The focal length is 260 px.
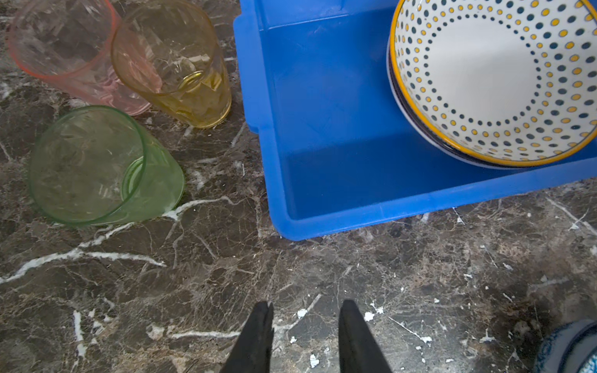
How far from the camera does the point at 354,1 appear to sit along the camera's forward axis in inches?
11.13

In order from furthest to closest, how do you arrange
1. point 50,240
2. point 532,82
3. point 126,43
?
point 50,240 > point 532,82 > point 126,43

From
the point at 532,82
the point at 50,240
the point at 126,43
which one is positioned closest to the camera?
the point at 126,43

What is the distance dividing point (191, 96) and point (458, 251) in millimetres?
284

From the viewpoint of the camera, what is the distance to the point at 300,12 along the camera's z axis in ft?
0.938

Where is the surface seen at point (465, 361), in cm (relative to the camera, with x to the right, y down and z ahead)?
(15.5, 15.1, 24.8)

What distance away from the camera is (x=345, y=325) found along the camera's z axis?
8.4cm

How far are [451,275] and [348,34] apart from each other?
0.268 metres

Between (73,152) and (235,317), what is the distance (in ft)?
0.624

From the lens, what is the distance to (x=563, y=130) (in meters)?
0.230

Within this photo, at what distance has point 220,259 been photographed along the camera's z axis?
0.265 meters

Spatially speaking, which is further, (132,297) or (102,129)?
(132,297)

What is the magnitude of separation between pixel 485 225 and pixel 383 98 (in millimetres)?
163

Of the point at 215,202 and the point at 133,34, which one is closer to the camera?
the point at 133,34

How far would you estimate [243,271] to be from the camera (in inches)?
10.36

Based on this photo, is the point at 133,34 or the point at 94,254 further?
the point at 94,254

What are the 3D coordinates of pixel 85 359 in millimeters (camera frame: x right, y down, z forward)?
(-196, 149, 254)

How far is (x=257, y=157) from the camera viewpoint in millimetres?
281

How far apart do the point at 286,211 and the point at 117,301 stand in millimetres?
207

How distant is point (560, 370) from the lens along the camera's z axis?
194 millimetres

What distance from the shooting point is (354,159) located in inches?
10.77

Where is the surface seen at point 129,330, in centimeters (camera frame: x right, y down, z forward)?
(-15.9, 12.6, 25.7)

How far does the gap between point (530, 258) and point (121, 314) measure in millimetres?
404
